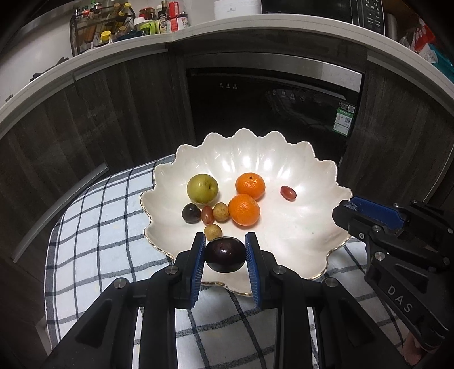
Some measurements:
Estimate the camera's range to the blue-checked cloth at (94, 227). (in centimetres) about 25.7 centimetres
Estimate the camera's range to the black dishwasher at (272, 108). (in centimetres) about 45.5 centimetres
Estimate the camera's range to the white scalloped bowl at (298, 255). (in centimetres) about 19.7 centimetres
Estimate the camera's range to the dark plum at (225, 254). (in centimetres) about 10.4 centimetres
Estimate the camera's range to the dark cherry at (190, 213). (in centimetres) about 24.2 centimetres
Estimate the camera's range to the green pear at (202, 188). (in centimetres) about 25.2 centimetres
